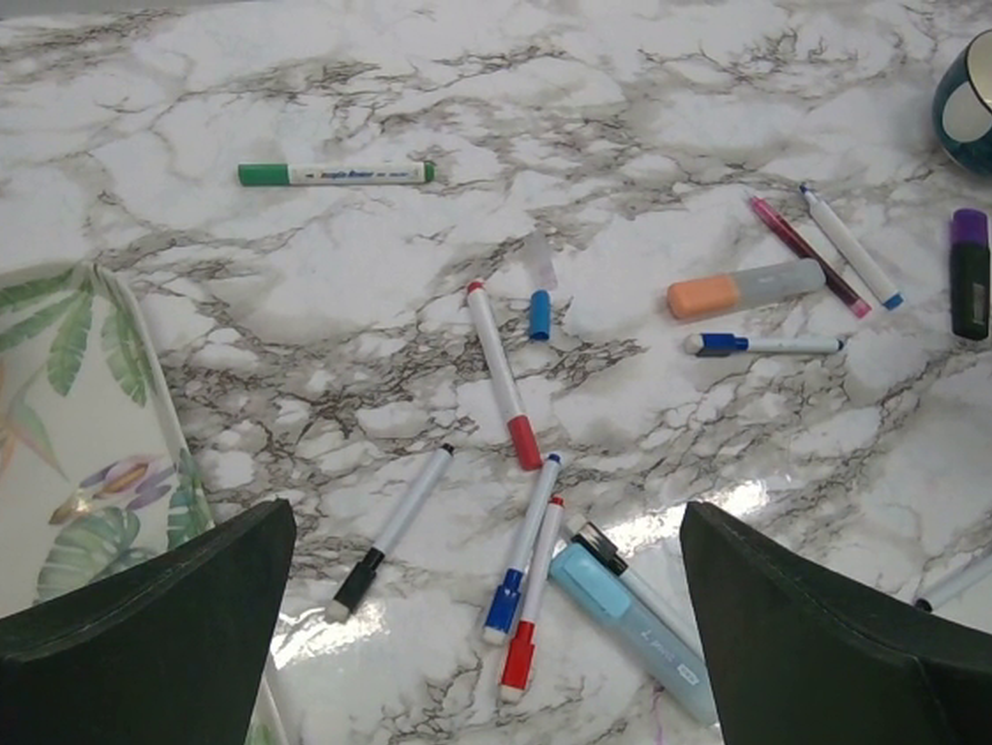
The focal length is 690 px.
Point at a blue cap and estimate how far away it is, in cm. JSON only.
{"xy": [505, 601], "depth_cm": 36.2}
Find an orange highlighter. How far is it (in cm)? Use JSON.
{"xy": [745, 290], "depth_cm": 45.3}
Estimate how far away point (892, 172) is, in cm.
53.8
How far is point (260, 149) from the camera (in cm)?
44.9
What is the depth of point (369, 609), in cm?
36.1
